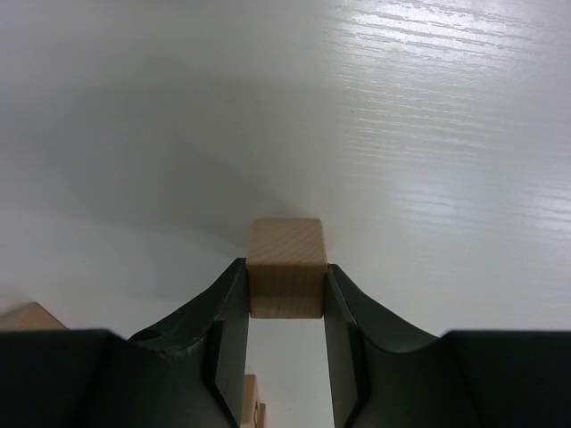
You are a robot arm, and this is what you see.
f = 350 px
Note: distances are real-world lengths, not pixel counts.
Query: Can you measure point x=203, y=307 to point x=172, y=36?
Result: roughly 8.7cm
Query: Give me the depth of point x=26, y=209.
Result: roughly 14.9cm
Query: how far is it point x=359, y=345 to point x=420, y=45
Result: roughly 9.8cm
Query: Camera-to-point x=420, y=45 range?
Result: roughly 11.4cm
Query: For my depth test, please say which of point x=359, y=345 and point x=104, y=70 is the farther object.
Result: point x=104, y=70
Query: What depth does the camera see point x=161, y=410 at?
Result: roughly 5.3cm
